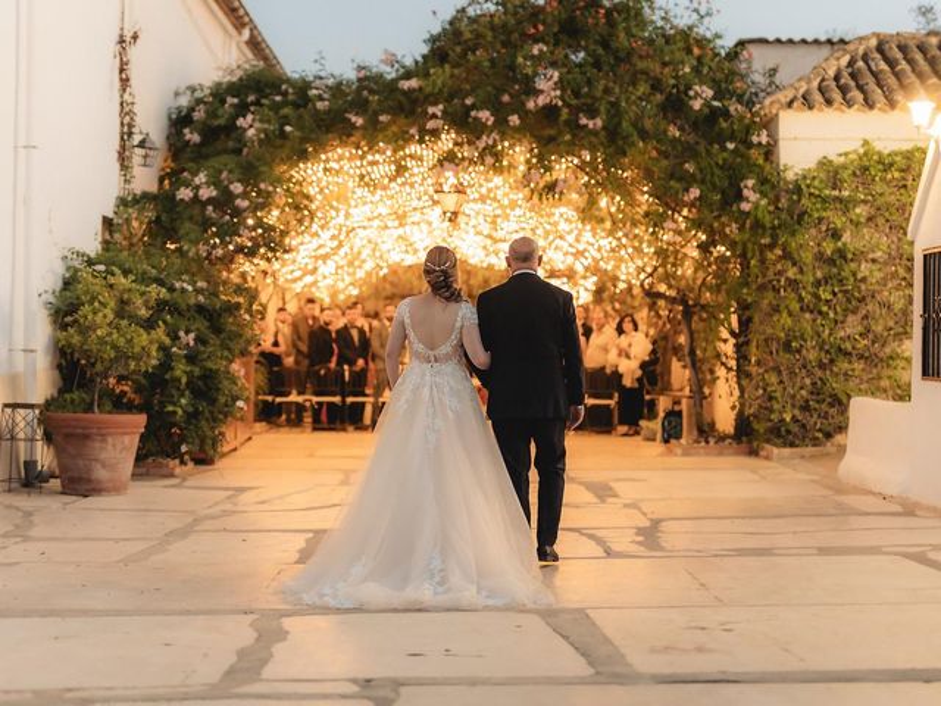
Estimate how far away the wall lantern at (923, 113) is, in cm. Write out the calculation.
Opposite edges: (926, 99), (926, 132)
Physical size ≈ 29.9 cm
Apparent size = 132 - 99 = 33 px
Focal length ≈ 1490 px
Distance = focal length * physical size / apparent size = 1490 * 29.9 / 33 = 1350.0 cm
